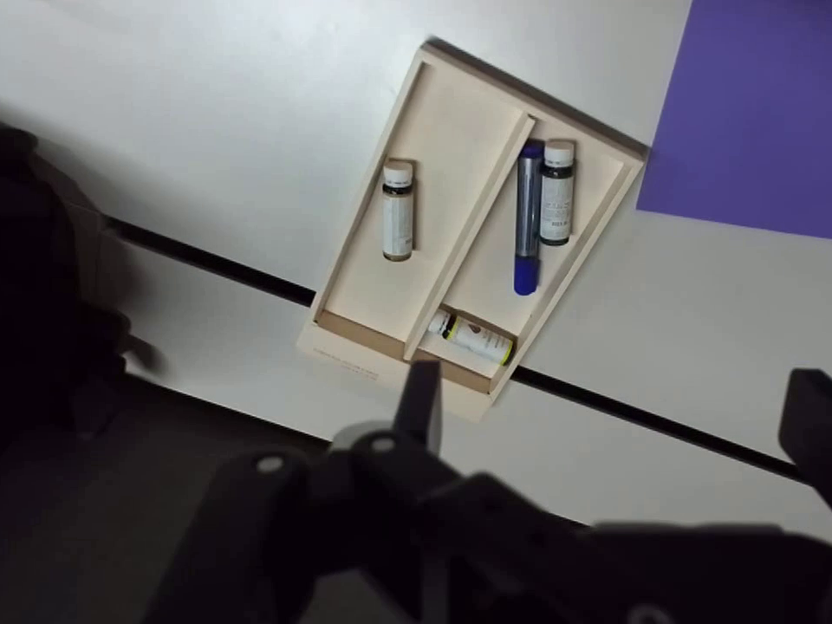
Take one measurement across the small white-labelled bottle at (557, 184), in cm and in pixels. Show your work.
Physical size: about 8.0 cm
Edges: (554, 245), (560, 140)
Size in the image = sqrt((560 - 554)^2 + (245 - 140)^2) = 105 px
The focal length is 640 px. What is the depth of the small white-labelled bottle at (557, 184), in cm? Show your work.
Distance from the camera = focal length * physical size / size in the image = 640 * 8.0 / 105 = 48.8 cm
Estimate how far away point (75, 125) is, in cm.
49.8
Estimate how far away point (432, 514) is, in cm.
9.1
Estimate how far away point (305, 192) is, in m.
0.52
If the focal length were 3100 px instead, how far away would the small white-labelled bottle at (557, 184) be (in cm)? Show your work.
Distance from the camera = focal length * physical size / size in the image = 3100 * 8.0 / 105 = 236.2 cm
